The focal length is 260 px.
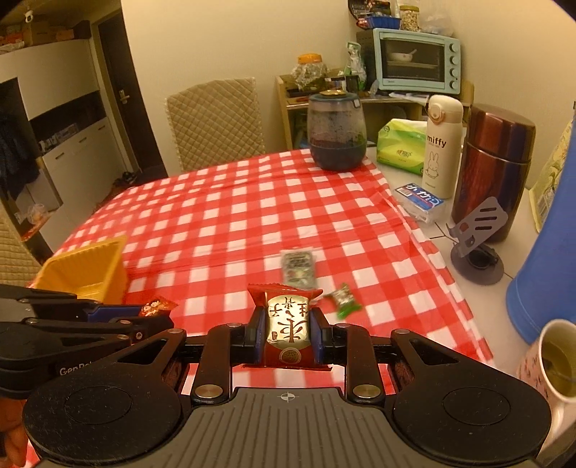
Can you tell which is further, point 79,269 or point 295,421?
point 79,269

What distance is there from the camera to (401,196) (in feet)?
1.36

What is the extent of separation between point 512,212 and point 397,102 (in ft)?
3.22

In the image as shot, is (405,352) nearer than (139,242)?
Yes

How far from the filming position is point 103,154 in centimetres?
236.4

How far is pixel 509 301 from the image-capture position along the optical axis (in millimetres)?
250

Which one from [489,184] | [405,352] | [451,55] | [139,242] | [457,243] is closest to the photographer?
[405,352]

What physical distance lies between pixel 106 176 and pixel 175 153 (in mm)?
1721

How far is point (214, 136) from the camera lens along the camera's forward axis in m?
1.16

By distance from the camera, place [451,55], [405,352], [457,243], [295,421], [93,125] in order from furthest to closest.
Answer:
[93,125]
[451,55]
[457,243]
[405,352]
[295,421]

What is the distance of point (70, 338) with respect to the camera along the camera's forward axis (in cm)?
9.5

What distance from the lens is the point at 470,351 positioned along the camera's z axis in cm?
22.5

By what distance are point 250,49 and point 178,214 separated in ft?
3.60

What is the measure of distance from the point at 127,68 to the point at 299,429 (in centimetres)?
357.8

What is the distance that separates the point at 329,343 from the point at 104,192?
3.12 metres

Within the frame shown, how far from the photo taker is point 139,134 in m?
2.75

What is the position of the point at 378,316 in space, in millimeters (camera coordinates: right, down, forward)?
(104, 77, 288)

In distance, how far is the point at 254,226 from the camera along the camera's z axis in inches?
17.68

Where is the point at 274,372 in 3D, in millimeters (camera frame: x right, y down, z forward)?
(-13, 127, 255)

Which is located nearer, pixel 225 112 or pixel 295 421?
pixel 295 421

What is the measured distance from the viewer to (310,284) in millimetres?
315

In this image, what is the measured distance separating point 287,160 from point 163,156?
3.731 ft

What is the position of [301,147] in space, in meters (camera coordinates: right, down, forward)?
(0.064, -0.460, 1.164)
